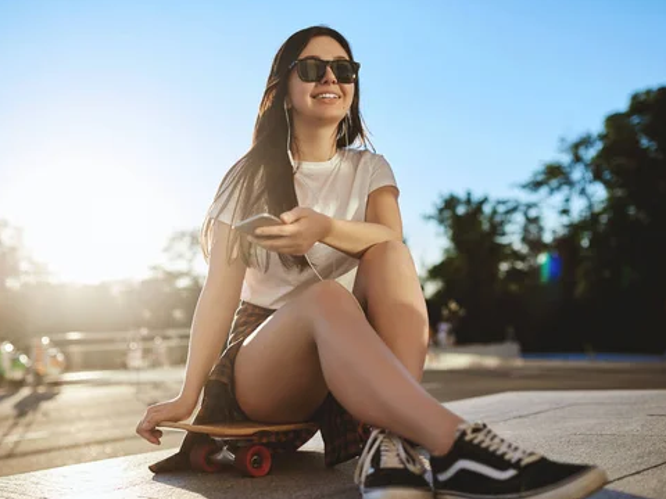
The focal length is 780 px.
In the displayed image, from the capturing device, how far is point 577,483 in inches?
63.5

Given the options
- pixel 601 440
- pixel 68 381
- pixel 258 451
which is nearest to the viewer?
pixel 258 451

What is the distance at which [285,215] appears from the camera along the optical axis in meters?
1.99

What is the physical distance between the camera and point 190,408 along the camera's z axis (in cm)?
230

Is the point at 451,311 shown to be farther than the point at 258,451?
Yes

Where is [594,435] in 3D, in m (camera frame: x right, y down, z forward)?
(0.99, 0.71, 3.00)

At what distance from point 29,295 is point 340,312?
35118 mm

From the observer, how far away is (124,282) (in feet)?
150

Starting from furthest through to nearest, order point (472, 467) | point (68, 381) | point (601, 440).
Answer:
point (68, 381), point (601, 440), point (472, 467)

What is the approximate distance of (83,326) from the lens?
141ft

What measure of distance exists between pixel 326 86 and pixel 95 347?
24481mm

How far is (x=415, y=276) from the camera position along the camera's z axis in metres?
2.26

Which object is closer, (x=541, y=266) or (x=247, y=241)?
(x=247, y=241)

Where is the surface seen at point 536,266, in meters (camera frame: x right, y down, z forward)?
(10.86, 0.93, 42.33)

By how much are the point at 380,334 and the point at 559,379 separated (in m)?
14.5

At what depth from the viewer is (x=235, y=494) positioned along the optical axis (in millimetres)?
2149

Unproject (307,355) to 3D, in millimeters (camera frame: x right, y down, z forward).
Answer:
(-72, 298, 2202)

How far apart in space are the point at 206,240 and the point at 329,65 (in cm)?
74

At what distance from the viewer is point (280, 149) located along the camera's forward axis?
8.88 ft

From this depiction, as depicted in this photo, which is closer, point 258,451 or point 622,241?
point 258,451

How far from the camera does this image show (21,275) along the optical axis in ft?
116

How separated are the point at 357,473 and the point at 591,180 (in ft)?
108

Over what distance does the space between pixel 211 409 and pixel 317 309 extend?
623 mm
